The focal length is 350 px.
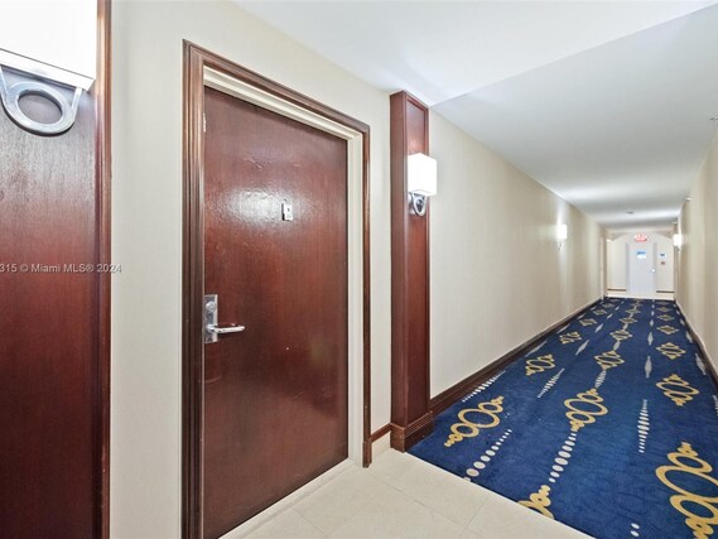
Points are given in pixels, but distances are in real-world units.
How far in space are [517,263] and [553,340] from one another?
5.41 ft

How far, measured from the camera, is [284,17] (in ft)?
5.30

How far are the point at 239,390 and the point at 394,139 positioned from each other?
70.4 inches

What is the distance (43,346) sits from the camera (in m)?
1.05

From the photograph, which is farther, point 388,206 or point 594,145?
point 594,145

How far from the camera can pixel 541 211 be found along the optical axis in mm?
5233

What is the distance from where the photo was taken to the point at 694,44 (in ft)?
6.10

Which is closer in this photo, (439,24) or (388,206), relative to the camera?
(439,24)

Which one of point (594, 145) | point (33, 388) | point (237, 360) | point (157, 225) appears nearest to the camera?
point (33, 388)

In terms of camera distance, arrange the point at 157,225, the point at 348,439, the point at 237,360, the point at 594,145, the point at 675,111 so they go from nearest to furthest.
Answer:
the point at 157,225
the point at 237,360
the point at 348,439
the point at 675,111
the point at 594,145

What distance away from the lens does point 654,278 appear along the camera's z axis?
12654mm

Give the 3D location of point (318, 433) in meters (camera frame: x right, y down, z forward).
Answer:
(-0.23, 0.95, 2.04)

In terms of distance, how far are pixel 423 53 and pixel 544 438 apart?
2.54 metres

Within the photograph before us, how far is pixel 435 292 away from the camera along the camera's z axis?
2795 mm

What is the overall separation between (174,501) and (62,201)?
1165mm

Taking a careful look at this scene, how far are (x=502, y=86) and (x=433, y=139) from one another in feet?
1.98

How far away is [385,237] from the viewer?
233 cm

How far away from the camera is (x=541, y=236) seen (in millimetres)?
5206

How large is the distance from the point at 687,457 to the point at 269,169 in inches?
117

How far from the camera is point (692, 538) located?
1.54 m

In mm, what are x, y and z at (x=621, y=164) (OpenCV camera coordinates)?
(3112, -1243, 4126)

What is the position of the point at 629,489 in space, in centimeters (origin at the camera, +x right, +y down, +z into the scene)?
(145, 118, 187)
